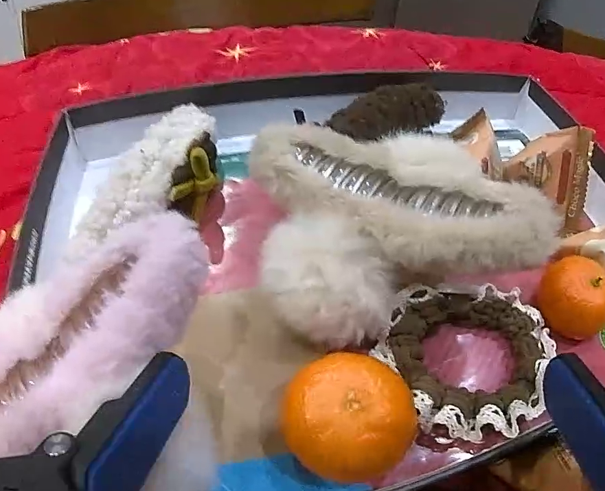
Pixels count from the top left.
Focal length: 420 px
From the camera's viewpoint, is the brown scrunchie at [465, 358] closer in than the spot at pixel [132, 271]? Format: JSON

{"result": false}

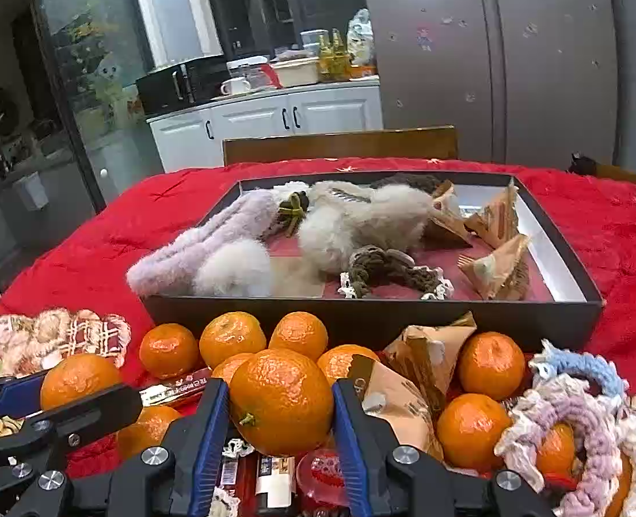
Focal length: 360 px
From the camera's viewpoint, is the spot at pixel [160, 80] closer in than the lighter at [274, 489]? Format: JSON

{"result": false}

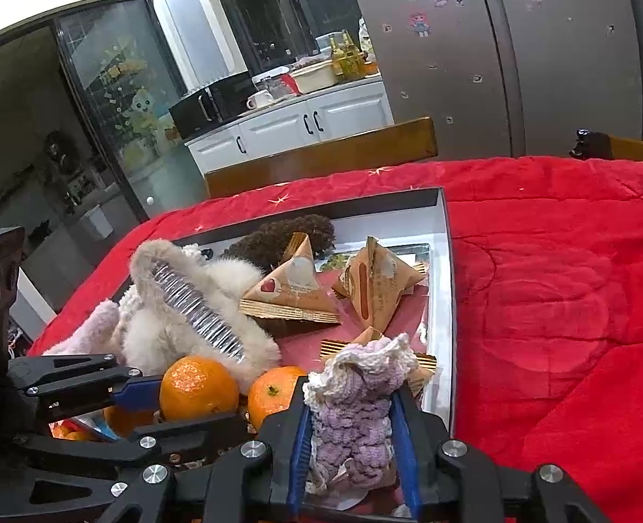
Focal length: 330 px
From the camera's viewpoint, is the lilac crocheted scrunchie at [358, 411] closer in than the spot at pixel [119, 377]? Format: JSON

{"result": true}

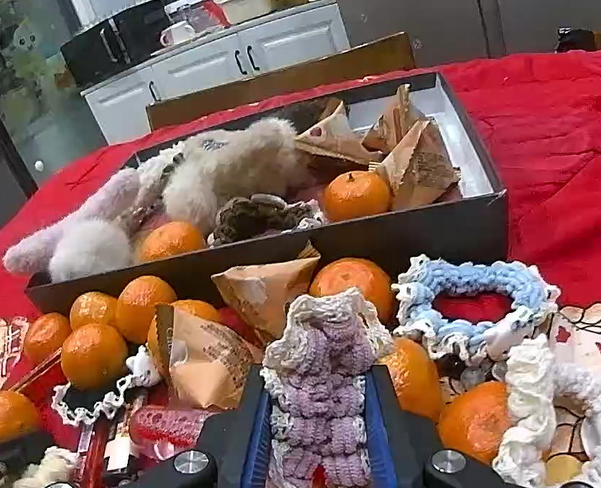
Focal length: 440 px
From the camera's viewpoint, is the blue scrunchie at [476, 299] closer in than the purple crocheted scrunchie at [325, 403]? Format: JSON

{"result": false}

